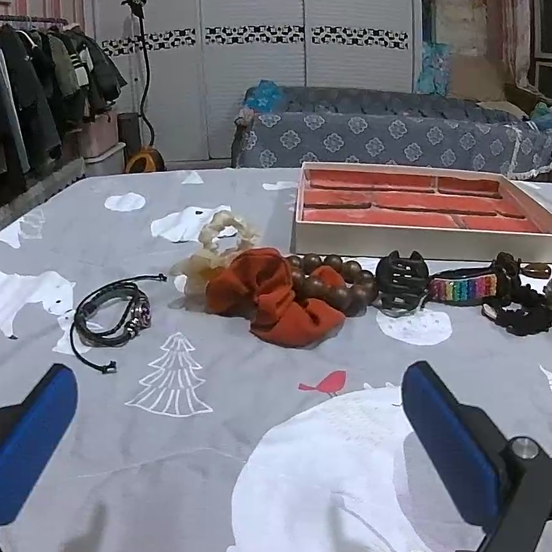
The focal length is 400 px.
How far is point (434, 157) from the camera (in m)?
1.528
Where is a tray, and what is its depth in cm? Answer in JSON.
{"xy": [352, 208], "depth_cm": 48.9}
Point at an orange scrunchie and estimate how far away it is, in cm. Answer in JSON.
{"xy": [256, 281], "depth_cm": 28.2}
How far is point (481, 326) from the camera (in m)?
0.264
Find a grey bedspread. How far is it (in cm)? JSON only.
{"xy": [220, 503], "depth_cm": 16.1}
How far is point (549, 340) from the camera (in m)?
0.233
